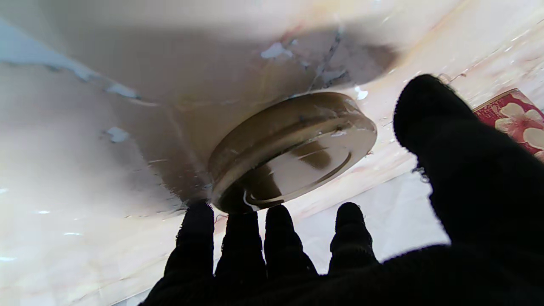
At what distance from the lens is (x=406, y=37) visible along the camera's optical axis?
3.55 inches

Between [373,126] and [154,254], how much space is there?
20.9 cm

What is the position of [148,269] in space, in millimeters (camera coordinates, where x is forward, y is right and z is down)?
(243, -135, 125)

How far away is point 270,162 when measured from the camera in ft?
0.30

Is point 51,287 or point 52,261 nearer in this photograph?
point 52,261

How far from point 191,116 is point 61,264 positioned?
14.6 centimetres

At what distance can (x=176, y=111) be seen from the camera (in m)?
0.07

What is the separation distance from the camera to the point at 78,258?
0.467 ft

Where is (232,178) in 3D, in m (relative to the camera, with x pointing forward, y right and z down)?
(0.093, -0.017, 0.011)

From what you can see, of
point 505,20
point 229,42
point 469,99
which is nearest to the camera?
point 229,42

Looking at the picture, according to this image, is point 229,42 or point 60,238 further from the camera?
point 60,238

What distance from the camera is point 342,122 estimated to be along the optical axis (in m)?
0.09

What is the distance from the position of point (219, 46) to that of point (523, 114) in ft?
1.04

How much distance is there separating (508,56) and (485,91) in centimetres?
5.5

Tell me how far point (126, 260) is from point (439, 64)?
0.26m

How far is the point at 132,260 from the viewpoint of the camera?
19.3 centimetres

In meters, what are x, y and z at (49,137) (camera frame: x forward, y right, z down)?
(0.063, -0.062, -0.003)

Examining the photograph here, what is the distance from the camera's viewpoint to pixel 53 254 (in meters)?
0.12

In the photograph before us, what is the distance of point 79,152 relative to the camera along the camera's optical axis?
7.2 centimetres

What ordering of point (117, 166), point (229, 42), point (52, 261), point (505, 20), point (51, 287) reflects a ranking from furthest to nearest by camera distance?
point (51, 287)
point (52, 261)
point (505, 20)
point (117, 166)
point (229, 42)

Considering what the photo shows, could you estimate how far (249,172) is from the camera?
0.09 metres

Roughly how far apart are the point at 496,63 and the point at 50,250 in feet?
0.95

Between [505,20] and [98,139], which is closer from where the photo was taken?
[98,139]
